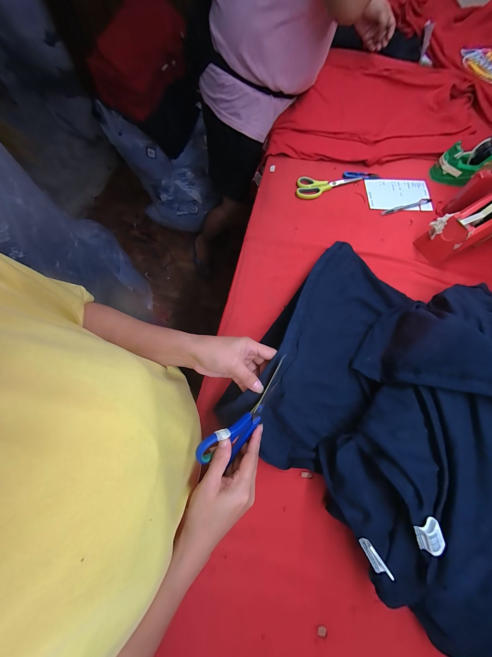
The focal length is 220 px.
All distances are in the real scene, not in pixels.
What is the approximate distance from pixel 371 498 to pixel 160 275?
1486 millimetres

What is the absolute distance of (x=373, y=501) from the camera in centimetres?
27.8

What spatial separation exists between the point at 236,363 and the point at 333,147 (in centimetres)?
70.3

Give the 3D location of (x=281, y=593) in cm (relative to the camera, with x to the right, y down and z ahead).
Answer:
(5.2, 38.8, 31.8)

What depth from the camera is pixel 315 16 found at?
0.486 metres

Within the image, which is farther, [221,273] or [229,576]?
[221,273]

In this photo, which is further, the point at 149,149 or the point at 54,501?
the point at 149,149

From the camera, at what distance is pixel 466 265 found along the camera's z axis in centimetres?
50.5

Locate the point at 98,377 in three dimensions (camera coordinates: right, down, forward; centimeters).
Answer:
(-13.4, 4.4, 19.7)

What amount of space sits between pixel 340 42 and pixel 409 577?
1.341 meters

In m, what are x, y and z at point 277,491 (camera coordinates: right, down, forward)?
(0.053, 0.274, 0.365)

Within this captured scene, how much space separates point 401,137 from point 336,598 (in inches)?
41.24

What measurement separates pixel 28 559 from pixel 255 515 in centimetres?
31.3

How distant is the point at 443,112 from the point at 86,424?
113.2 centimetres

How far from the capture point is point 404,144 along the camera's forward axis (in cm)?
62.4

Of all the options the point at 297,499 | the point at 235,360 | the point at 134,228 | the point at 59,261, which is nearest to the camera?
the point at 235,360

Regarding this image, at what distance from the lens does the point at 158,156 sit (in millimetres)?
1084

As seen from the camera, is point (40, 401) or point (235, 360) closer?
point (40, 401)

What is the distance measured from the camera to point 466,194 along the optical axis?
50.6cm

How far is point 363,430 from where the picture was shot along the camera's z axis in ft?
1.067

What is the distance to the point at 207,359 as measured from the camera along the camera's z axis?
10.93 inches

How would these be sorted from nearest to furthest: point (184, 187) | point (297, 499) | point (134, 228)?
point (297, 499)
point (184, 187)
point (134, 228)

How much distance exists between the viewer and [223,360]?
10.93 inches
